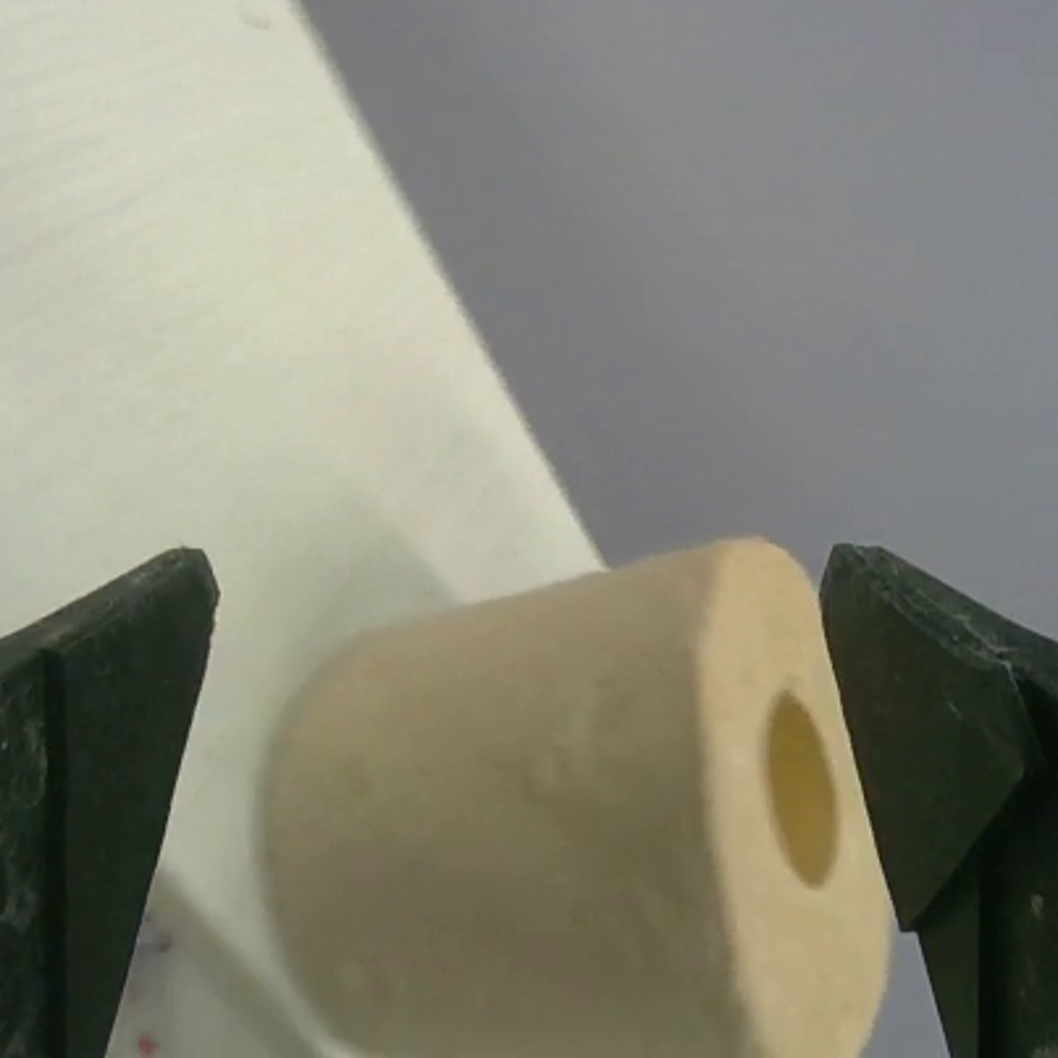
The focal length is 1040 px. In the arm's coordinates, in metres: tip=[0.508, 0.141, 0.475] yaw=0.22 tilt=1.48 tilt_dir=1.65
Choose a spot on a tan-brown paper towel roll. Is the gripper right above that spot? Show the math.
Tan-brown paper towel roll: at (568, 823)
Where the gripper would land: (60, 680)
Error right in the picture ≈ 0.043 m
Error up in the picture ≈ -0.029 m
Picture right, in the arm's axes = (cos(yaw), sin(yaw)) = (cos(0.22), sin(0.22)) = (0.976, 0.218)
Picture up, in the arm's axes = (-sin(yaw), cos(yaw)) = (-0.218, 0.976)
Move = error right × picture right + error up × picture up = 0.043 × (0.976, 0.218) + (-0.029) × (-0.218, 0.976) = (0.048, -0.019) m
New position = tip + move = (0.508, 0.141) + (0.048, -0.019) = (0.556, 0.122) m
Length of the move = √(0.048² + (-0.019)²) = 0.052 m
Lined up (within 0.02 m)? 0.052 ≥ 0.02, so no
